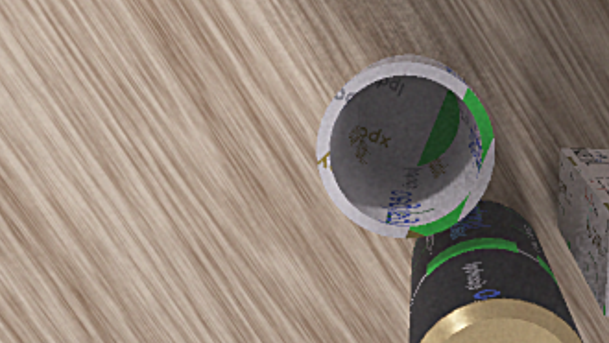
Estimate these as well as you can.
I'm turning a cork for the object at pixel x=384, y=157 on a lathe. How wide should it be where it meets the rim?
4.8 centimeters

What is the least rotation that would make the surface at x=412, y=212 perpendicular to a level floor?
2°

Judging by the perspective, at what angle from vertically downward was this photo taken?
13°

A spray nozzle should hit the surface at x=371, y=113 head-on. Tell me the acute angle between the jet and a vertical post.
0°

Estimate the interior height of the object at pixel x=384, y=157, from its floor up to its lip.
7.9 centimeters

